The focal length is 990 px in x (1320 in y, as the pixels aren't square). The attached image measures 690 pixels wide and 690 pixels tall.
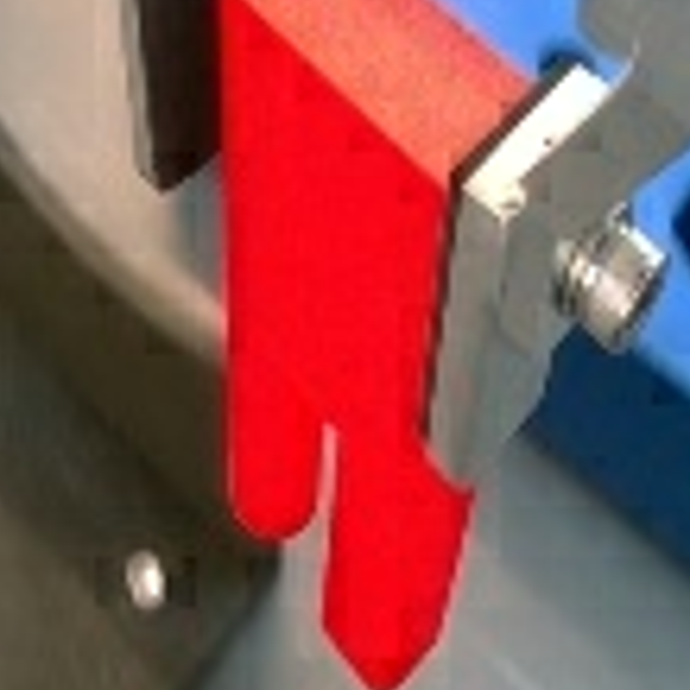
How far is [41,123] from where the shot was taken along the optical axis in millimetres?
361

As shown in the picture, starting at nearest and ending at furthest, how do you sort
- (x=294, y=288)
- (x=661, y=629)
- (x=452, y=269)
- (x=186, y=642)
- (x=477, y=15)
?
(x=452, y=269) < (x=294, y=288) < (x=186, y=642) < (x=661, y=629) < (x=477, y=15)

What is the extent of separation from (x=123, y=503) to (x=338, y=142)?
0.170 meters

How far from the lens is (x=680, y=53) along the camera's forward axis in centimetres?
9.7

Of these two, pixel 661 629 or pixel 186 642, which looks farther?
pixel 661 629

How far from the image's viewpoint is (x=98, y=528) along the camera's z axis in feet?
0.896

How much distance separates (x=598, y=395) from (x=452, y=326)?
6.76 inches

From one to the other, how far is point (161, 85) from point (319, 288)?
32 millimetres

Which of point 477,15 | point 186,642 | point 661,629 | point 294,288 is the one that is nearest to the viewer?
point 294,288

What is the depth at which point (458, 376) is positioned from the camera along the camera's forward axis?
124mm

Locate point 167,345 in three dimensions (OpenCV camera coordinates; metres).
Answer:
(-0.044, 0.000, 0.246)

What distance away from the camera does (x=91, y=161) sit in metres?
0.354

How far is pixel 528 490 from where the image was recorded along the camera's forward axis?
11.81 inches

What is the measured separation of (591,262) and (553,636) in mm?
183

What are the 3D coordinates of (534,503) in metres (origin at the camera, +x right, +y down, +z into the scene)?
(0.056, 0.036, 0.297)

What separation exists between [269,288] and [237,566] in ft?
0.419

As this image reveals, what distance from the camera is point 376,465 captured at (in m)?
0.155

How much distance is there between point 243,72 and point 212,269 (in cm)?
19.9

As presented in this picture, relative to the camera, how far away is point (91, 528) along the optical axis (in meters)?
0.273

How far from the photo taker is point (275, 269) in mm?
152

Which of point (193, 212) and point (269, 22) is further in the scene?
point (193, 212)

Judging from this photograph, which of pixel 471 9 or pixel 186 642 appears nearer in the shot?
pixel 186 642

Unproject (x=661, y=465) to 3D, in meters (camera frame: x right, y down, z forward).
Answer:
(0.087, 0.025, 0.278)
